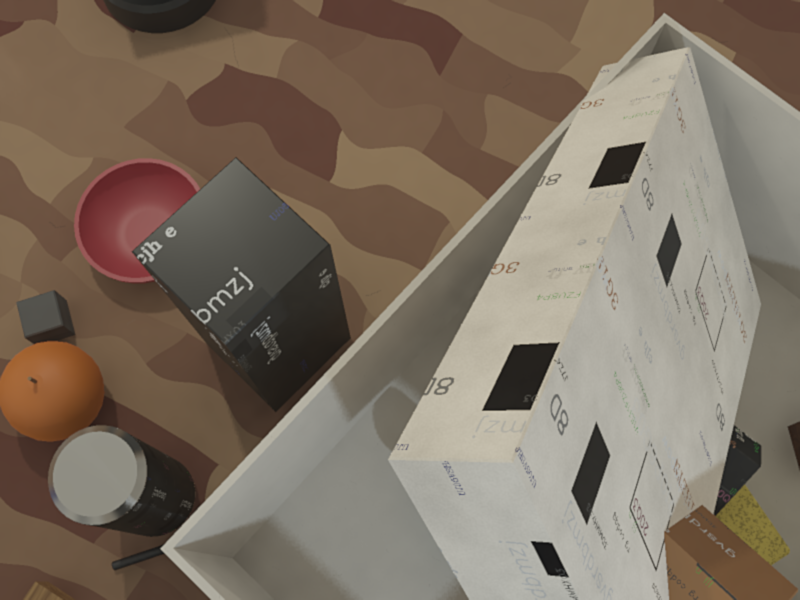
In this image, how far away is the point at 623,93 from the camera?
20.58 inches

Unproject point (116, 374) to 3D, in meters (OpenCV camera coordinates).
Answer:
(-0.196, 0.052, 0.667)

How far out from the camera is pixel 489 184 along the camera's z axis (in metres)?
0.71

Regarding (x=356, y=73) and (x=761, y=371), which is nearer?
(x=761, y=371)

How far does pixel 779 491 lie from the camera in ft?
2.10

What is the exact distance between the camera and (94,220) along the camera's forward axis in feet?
2.24

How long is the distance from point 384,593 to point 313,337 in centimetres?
17.4

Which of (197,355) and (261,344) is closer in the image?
(261,344)

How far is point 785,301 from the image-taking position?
0.68m

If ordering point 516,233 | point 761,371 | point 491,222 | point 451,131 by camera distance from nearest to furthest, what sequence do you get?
point 516,233, point 491,222, point 761,371, point 451,131

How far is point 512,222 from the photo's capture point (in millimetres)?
602

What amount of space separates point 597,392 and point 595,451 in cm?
2.4

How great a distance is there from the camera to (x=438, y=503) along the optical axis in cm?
36.1

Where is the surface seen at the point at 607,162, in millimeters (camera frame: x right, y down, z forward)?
(101, -67, 468)

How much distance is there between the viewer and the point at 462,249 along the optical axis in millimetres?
533

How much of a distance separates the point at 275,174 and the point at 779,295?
1.216ft

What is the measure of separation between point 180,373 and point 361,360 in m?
0.20
